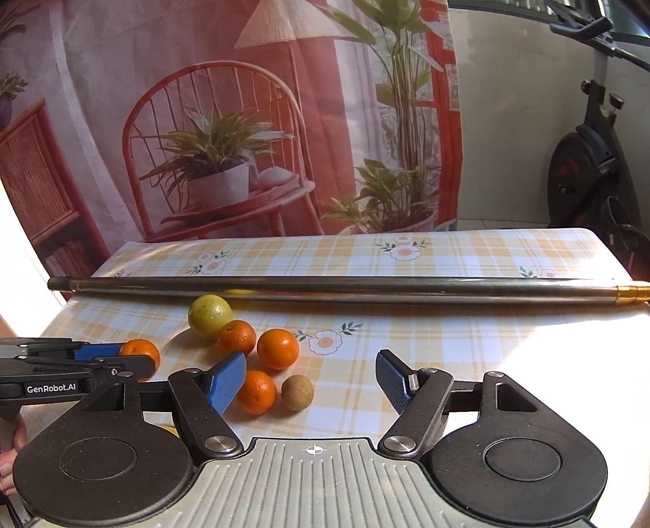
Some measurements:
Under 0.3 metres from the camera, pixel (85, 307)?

No.

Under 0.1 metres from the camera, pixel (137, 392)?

Yes.

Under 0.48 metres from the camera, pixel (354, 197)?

No.

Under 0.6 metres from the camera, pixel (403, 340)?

Yes.

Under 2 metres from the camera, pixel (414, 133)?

Yes.

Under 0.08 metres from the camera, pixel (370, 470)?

Yes.

